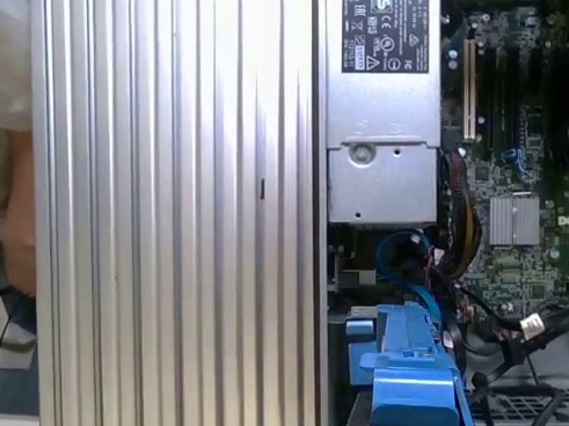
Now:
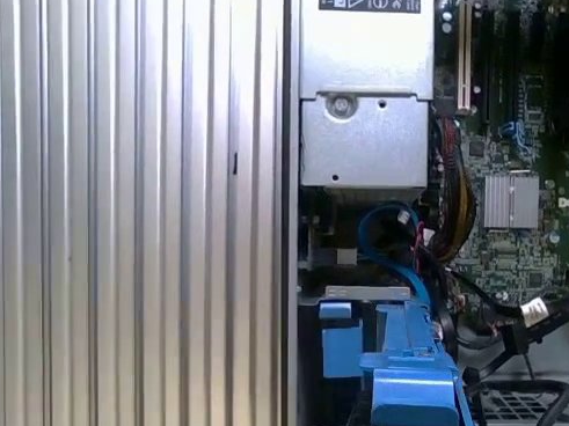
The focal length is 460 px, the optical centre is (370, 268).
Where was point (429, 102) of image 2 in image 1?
[437, 148]
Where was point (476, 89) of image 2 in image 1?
[481, 120]
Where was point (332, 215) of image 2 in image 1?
[353, 241]
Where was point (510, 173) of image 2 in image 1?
[513, 194]
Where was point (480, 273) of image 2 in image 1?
[487, 286]
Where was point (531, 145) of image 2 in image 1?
[532, 169]
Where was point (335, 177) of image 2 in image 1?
[358, 215]
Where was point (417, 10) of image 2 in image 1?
[426, 71]
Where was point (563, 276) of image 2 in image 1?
[564, 287]
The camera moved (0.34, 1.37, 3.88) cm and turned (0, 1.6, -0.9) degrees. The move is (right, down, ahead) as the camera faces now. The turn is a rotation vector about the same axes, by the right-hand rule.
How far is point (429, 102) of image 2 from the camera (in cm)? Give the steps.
Match in image 1: (437, 148)
Lens distortion: small
Without the rotation = (437, 148) rotated by (0, -1.6, 0.9) degrees = (426, 149)
Parallax in y = 149 − 102 = 47 px
Pixels from centre = 149 − 268 = -119 px
Depth = (focal length × move down − pixels from centre × move ahead) / parallax = (460 × 1.37 − (-119) × 3.88) / 47 = (630.2 − (-461.72)) / 47 = 1091.92 / 47 = 23.2 cm
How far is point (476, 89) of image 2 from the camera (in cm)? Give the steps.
Match in image 1: (481, 120)
Lens distortion: small
Without the rotation = (481, 120) rotated by (0, -1.6, 0.9) degrees = (470, 123)
Parallax in y = 123 − 89 = 34 px
Pixels from centre = 123 − 268 = -145 px
Depth = (focal length × move down − pixels from centre × move ahead) / parallax = (460 × 1.37 − (-145) × 3.88) / 34 = (630.2 − (-562.6)) / 34 = 1192.8 / 34 = 35.1 cm
